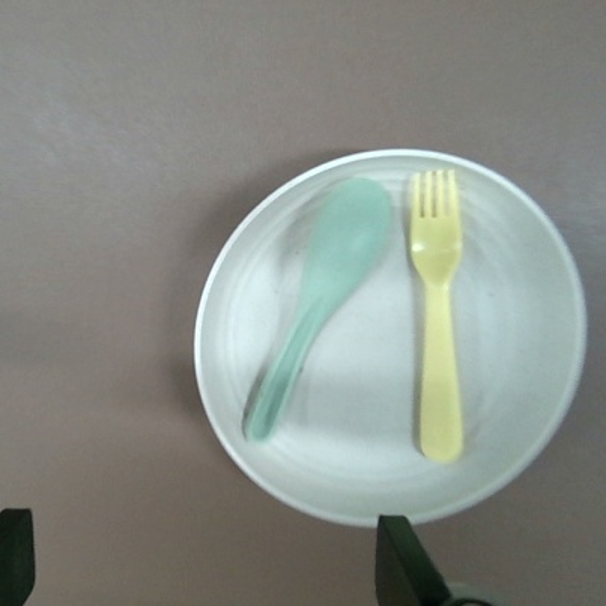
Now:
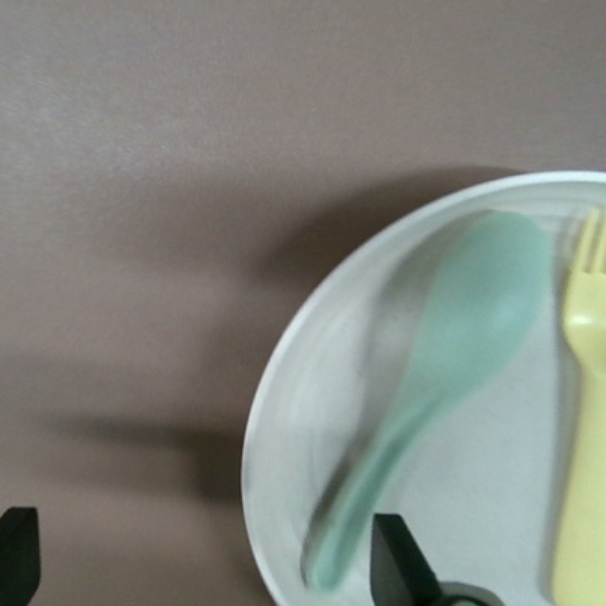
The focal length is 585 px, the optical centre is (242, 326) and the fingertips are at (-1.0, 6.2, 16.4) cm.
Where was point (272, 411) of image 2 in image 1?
[215, 317]
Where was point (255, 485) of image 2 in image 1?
[207, 368]
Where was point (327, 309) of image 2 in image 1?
[245, 247]
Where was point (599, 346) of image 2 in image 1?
[433, 266]
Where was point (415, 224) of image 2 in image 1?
[300, 187]
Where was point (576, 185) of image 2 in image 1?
[402, 158]
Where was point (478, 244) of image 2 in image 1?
[342, 198]
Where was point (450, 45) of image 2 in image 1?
[323, 71]
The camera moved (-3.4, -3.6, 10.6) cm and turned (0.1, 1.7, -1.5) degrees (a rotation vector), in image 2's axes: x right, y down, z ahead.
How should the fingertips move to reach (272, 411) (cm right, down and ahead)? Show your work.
Same point in image 1: (215, 317)
Lens distortion: small
With the camera's turn undone = (215, 317) rotated by (-0.1, -1.7, 1.5) degrees = (198, 317)
Parallax in y = 317 - 411 = -94 px
Pixels from centre = 317 - 326 = -9 px
Depth = (focal length * move down - pixels from centre * move ahead) / parallax = (585 * (-3.6) - (-9) * 10.6) / (-94) = (-2106 - (-95.4)) / (-94) = -2010.6 / (-94) = 21.4 cm
Right of the camera = (x - centre x) * depth / focal length = (272 - 242) * 21.4 / 585 = 1.1 cm
Down from the camera = (y - centre y) * depth / focal length = (411 - 326) * 21.4 / 585 = 3.1 cm
Offset = (right, down, depth) - fingertips = (1.1, 3.1, 21.4) - (-1.0, 6.2, 16.4) = (2.1, -3.1, 5.0) cm
Would the fingertips close on that exact spot? no
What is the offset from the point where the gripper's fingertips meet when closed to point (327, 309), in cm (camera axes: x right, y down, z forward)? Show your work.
Same point in image 1: (245, 247)
Lens distortion: small
With the camera's turn undone = (245, 247) rotated by (-0.1, -1.7, 1.5) degrees = (230, 248)
Parallax in x = 230 - 327 = -97 px
Pixels from centre = 230 - 242 = -12 px
Depth = (focal length * move right - pixels from centre * move ahead) / parallax = (585 * (-3.4) - (-12) * 10.6) / (-97) = (-1989 - (-127.2)) / (-97) = -1861.8 / (-97) = 19.2 cm
Right of the camera = (x - centre x) * depth / focal length = (327 - 242) * 19.2 / 585 = 2.8 cm
Down from the camera = (y - centre y) * depth / focal length = (309 - 326) * 19.2 / 585 = -0.6 cm
Offset = (right, down, depth) - fingertips = (2.8, -0.6, 19.2) - (-1.0, 6.2, 16.4) = (3.8, -6.8, 2.8) cm
Would the fingertips close on that exact spot? no
